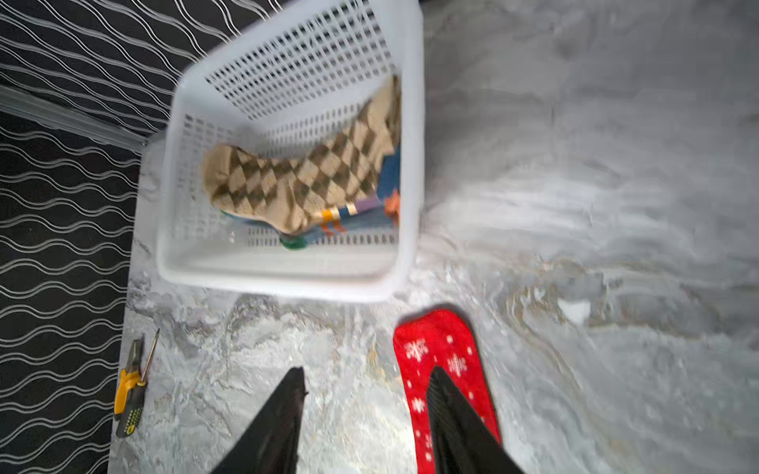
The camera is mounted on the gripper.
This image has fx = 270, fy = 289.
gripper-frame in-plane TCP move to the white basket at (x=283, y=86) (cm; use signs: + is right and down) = [-12.3, -9.4]
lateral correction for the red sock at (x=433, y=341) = right
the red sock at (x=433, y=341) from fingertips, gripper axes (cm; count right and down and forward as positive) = [6.0, 11.6, 12.6]
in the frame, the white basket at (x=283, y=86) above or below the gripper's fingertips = above
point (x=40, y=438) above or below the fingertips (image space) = below
